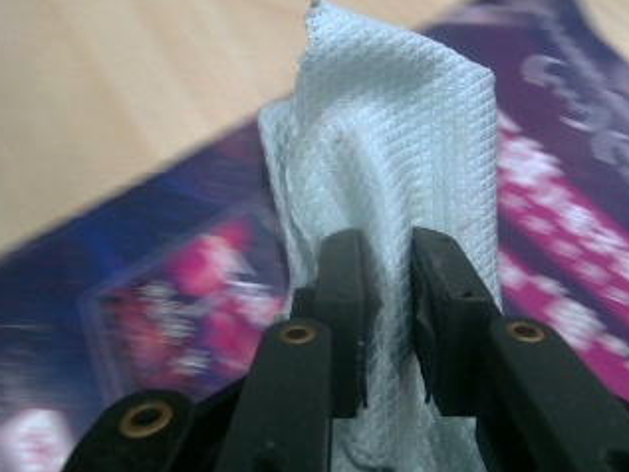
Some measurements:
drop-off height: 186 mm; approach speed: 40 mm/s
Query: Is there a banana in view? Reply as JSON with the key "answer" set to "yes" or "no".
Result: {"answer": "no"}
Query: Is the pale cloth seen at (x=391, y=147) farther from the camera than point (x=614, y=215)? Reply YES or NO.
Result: NO.
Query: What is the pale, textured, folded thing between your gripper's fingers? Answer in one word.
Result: Cloth
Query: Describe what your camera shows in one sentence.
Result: Black gripper fingers hold a folded, pale blue textured cloth above a dark purple and pink printed sheet on a light wooden surface.
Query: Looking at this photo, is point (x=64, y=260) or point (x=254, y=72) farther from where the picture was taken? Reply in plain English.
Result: point (x=254, y=72)
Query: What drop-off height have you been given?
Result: 186 mm
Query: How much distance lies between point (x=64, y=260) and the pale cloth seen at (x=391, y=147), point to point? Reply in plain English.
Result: Roughly 8.9 centimetres.
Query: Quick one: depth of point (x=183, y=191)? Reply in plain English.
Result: Somewhere near 12.4 centimetres.
